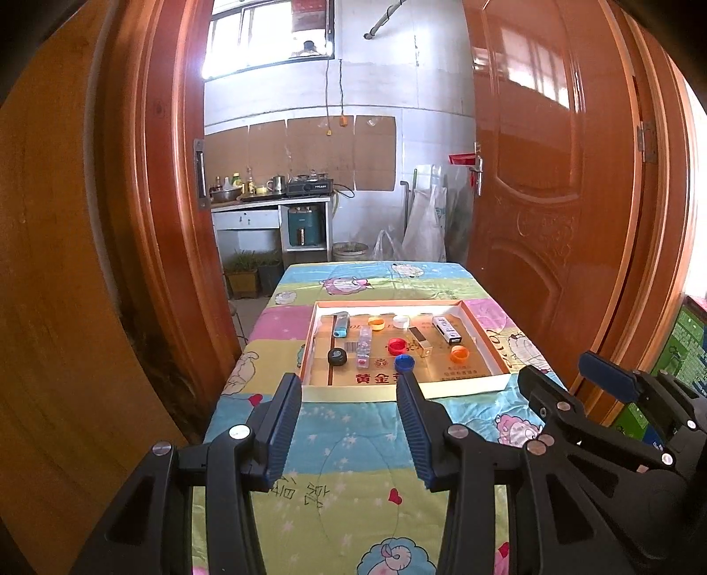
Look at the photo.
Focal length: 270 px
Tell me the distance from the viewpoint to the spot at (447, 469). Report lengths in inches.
2.6in

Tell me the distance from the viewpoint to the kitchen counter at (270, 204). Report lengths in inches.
64.6in

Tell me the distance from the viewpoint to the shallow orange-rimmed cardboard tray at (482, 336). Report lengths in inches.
16.9in

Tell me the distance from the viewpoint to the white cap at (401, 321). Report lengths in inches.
19.7in

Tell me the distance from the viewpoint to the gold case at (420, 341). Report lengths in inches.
16.7in

